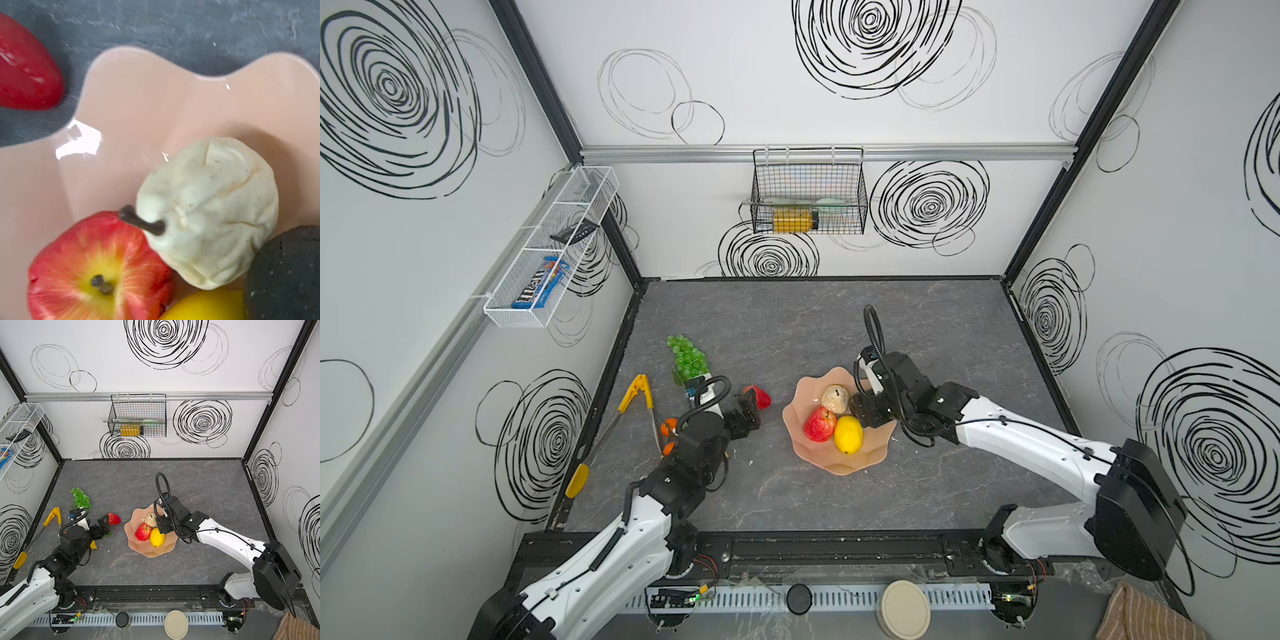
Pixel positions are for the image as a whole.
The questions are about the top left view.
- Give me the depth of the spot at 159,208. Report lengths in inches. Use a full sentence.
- The distance between the lens and the spot at 159,208 is 5.0 inches.
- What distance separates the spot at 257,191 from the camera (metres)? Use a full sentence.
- Along the camera's viewing axis, the spot at 257,191 is 0.140 metres out.
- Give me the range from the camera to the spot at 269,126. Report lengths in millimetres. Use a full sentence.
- The spot at 269,126 is at a depth of 177 millimetres.
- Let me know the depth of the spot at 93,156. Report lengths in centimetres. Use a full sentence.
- The camera is separated from the spot at 93,156 by 22.0 centimetres.
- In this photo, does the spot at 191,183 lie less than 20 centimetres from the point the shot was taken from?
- yes
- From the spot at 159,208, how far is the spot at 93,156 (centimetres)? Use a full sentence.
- distance from the spot at 159,208 to the spot at 93,156 is roughly 10.0 centimetres
